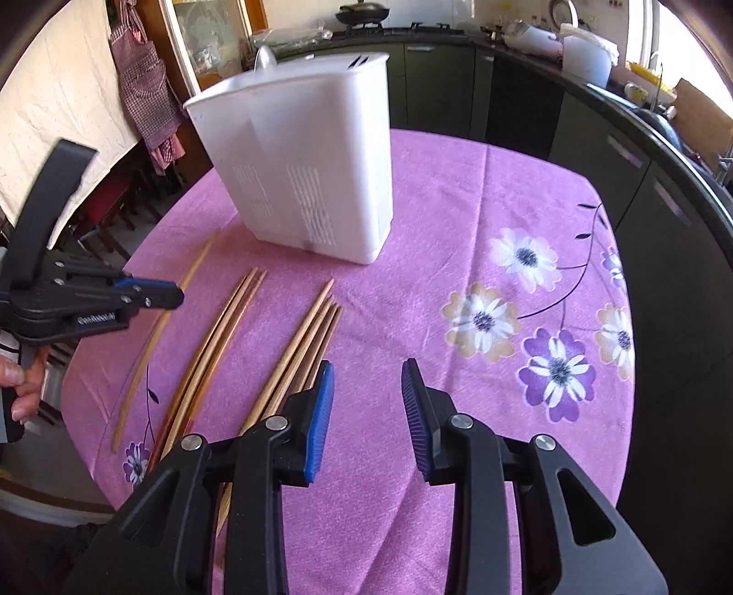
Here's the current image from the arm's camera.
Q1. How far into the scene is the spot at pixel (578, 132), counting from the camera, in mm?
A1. 509mm

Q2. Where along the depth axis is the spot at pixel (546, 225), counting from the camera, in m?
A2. 0.241m

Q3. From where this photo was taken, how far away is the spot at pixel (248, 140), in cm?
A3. 15.2cm

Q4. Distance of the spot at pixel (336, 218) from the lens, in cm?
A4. 19.4cm

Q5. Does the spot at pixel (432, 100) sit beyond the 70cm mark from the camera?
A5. yes

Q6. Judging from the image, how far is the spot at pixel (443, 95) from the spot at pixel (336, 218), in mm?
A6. 1635mm

